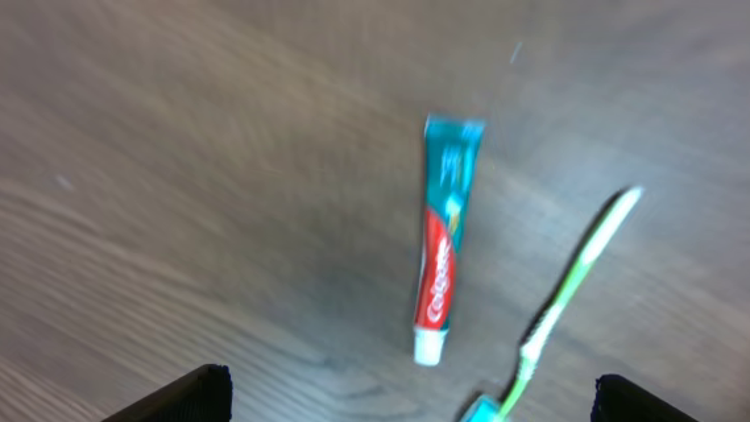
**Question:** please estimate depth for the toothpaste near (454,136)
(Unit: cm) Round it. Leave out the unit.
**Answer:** 25

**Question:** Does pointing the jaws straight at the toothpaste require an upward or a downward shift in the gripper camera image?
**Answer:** up

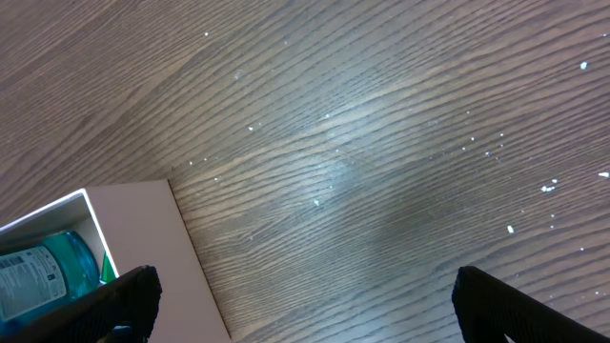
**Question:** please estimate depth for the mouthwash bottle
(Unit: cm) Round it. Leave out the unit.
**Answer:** 31

